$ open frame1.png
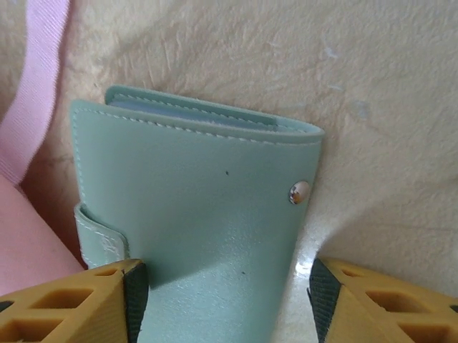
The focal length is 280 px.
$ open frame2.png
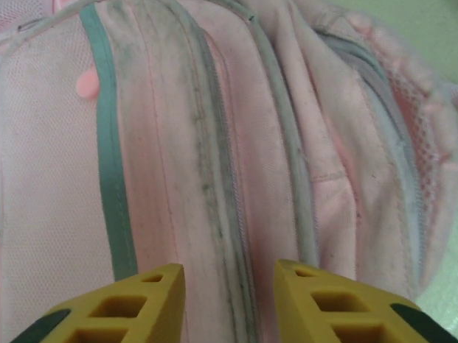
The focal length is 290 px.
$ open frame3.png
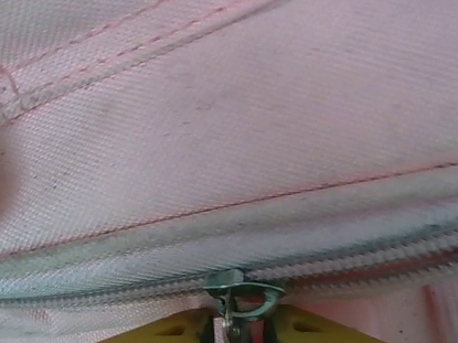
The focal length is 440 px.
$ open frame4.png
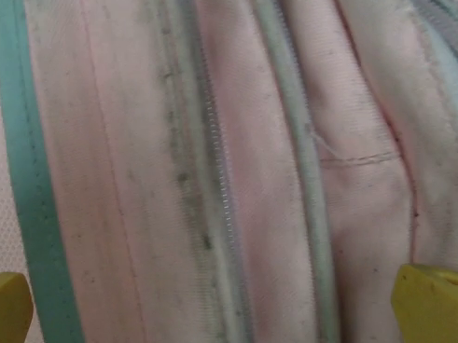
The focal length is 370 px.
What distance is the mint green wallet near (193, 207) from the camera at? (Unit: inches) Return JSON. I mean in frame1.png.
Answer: {"result_in": 3.3}
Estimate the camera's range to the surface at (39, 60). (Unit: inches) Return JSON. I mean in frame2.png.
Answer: {"result_in": 6.2}
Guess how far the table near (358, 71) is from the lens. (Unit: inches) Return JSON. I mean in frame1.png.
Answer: {"result_in": 2.7}
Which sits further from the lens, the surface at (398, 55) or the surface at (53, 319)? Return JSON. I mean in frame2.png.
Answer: {"result": "surface at (398, 55)"}
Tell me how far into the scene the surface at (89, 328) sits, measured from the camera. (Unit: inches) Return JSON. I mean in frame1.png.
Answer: {"result_in": 2.3}
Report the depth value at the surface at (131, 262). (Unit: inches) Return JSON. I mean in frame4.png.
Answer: {"result_in": 3.8}
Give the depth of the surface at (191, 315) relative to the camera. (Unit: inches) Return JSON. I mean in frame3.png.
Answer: {"result_in": 3.3}
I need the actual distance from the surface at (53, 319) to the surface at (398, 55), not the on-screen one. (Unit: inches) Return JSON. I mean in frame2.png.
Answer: {"result_in": 6.0}
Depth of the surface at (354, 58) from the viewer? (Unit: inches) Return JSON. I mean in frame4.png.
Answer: {"result_in": 3.9}
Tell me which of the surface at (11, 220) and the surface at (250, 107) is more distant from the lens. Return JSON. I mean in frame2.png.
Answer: {"result": "surface at (11, 220)"}
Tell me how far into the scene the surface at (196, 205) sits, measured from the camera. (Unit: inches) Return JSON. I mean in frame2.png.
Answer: {"result_in": 4.5}
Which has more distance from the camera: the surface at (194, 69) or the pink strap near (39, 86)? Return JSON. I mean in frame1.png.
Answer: {"result": "pink strap near (39, 86)"}
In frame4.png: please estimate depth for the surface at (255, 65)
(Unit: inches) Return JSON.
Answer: {"result_in": 3.8}
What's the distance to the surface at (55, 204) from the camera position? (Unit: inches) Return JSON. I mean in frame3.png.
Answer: {"result_in": 3.4}
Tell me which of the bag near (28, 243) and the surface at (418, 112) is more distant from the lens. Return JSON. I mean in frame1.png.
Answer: {"result": "bag near (28, 243)"}
